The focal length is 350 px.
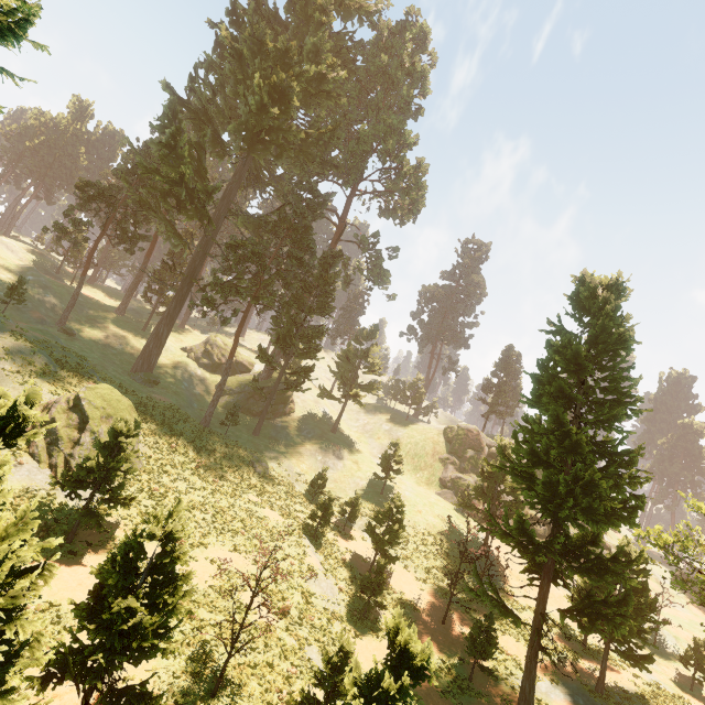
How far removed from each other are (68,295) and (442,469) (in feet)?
181

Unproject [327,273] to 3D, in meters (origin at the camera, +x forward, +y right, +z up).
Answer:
(43.16, -3.03, 9.64)

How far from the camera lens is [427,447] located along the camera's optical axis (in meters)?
52.9

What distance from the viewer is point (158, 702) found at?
8.75 m

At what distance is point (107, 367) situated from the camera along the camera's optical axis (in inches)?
1388

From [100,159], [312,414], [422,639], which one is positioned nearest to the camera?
[422,639]

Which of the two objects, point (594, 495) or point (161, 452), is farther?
point (161, 452)

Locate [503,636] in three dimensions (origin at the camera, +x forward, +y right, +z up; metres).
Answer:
(24.22, 10.41, -19.49)

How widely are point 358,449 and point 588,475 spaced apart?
118 feet

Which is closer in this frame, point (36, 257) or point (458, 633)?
point (458, 633)

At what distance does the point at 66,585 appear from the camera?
14.2m

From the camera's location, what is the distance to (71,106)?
68.3 meters

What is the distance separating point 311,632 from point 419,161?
1975 inches

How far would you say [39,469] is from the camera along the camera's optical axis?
1858 centimetres

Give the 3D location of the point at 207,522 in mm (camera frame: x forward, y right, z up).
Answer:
(22562, -9272, -10893)

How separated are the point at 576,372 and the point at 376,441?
38126 millimetres

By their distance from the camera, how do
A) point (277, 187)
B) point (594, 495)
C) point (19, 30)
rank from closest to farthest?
point (19, 30) < point (594, 495) < point (277, 187)

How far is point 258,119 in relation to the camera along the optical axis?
36.2 metres

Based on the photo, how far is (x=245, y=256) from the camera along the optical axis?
39.1m

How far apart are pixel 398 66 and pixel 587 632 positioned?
5981cm

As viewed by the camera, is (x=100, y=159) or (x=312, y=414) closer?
(x=312, y=414)

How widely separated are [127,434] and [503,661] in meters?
25.8

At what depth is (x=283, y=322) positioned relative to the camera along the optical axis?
41375mm
